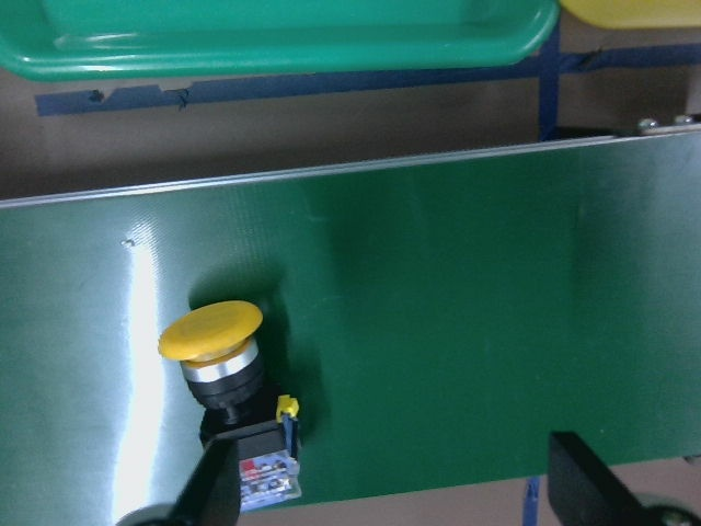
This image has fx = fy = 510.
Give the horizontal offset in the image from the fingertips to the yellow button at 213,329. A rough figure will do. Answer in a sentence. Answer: Lining my fingers up with the yellow button at 213,329 takes a sideways move of 6 cm to the left.
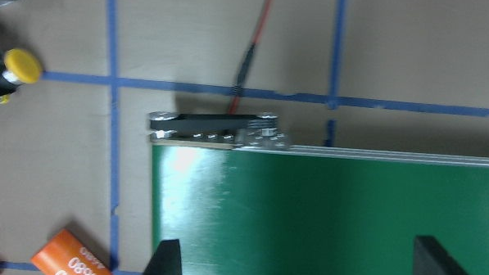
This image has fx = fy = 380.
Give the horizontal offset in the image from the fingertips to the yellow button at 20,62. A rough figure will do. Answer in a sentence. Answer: Lining my fingers up with the yellow button at 20,62 takes a sideways move of 26 cm to the left.
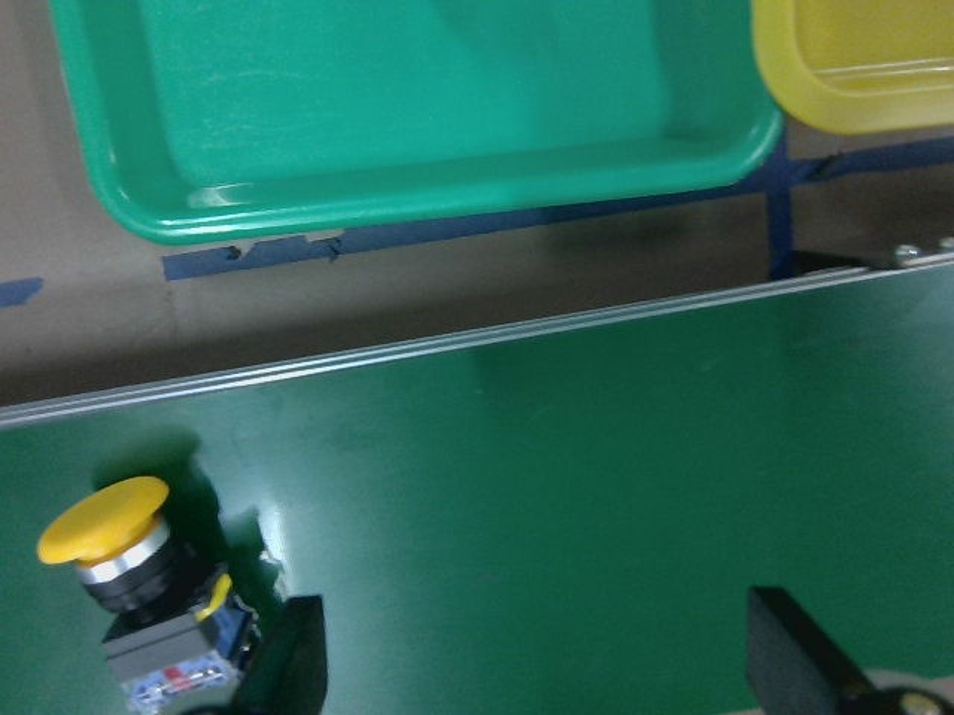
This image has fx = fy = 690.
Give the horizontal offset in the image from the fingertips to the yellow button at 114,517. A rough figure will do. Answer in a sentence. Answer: Lining my fingers up with the yellow button at 114,517 takes a sideways move of 12 cm to the left.
